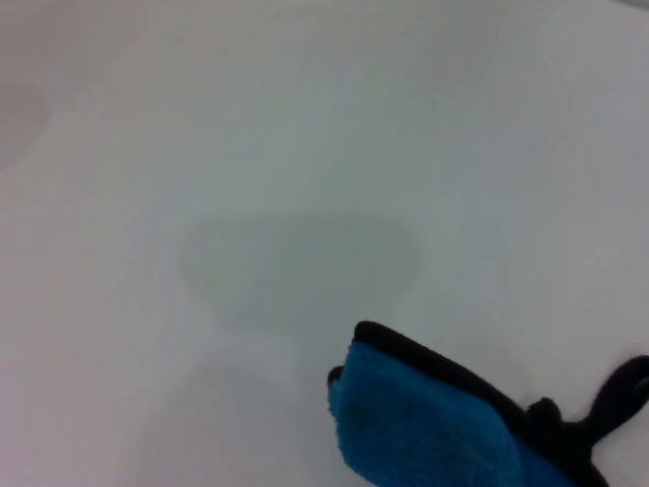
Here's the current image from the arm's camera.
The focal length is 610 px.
Prompt: the spot at (x=35, y=60) further from lens than the spot at (x=21, y=183)
(yes/no)
Response: yes

Prompt: How far away from the viewer does the spot at (x=171, y=239) sit (millimeters)? A rough figure will do. Just the number.
Response: 279

Prompt: Next: the spot at (x=293, y=329) or the spot at (x=625, y=59), which is closer to the camera?
Response: spot at (x=293, y=329)

